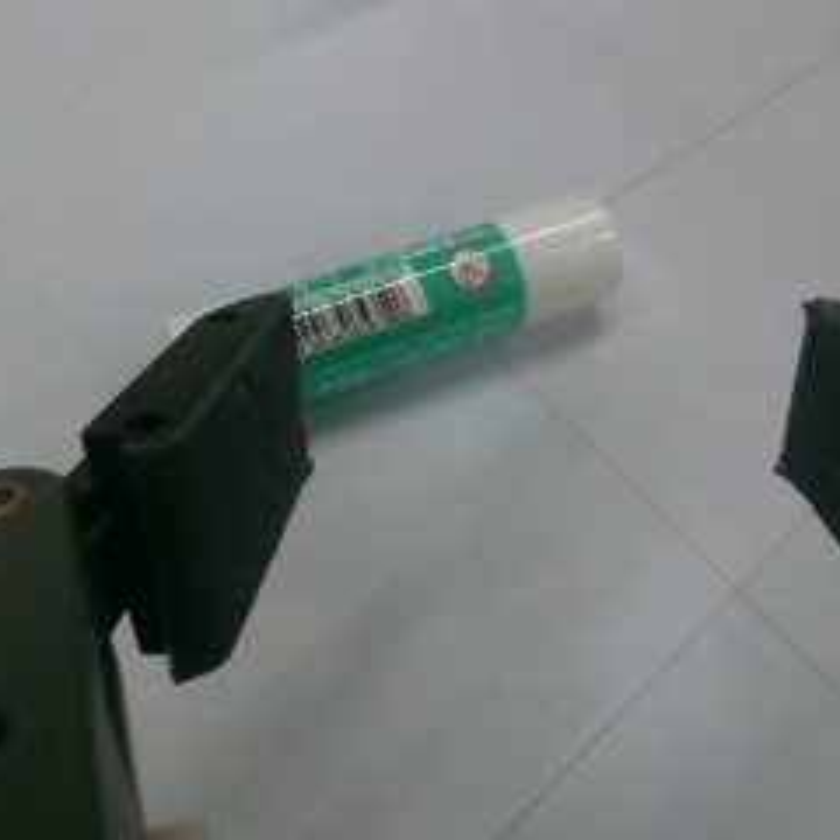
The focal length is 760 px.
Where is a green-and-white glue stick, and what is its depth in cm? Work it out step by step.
Position in the image: (442, 295)
Edge pixels: (435, 241), (469, 344)
Apparent span = sqrt((469 - 435)^2 + (344 - 241)^2) = 108 px
Real span ≈ 2.3 cm
Distance from the camera = focal length * real span / apparent span = 760 * 2.3 / 108 = 16.2 cm
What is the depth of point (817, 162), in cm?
22.0
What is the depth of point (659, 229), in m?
0.201
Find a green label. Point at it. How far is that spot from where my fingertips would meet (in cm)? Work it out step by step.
Where the fingertips would meet: pixel (530, 387), depth ≈ 10.8 cm
Green label: pixel (397, 309), depth ≈ 15.4 cm
Ahead = object depth - fingertip depth = 15.4 - 10.8 = 4.6 cm
Right of the fingertips ≈ -2.5 cm
Down from the fingertips ≈ -1.8 cm
Total distance = sqrt(ahead^2 + right^2 + down^2) = sqrt(4.6^2 + (-2.5)^2 + (-1.8)^2) = 5.5 cm
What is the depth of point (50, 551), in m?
0.068
